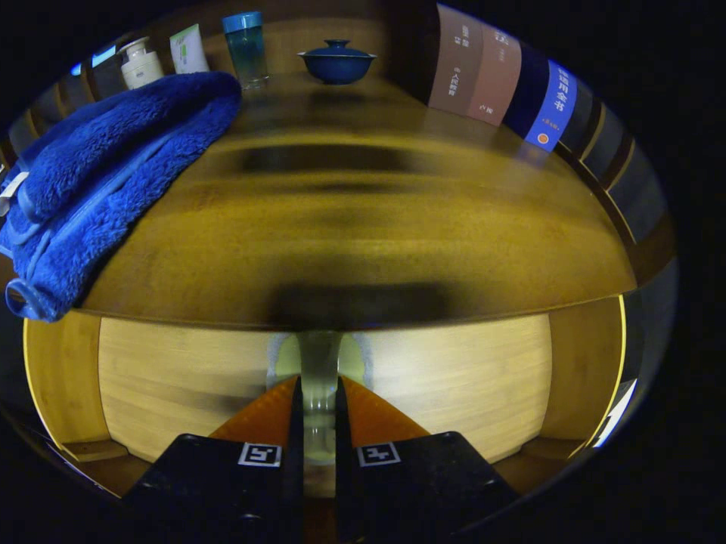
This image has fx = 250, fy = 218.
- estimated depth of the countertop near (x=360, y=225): 3.4in
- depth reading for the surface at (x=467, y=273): 3.3in
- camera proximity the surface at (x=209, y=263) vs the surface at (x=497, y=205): The surface at (x=209, y=263)
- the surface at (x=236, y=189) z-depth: 3.6in
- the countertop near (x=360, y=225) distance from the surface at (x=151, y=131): 4.7in
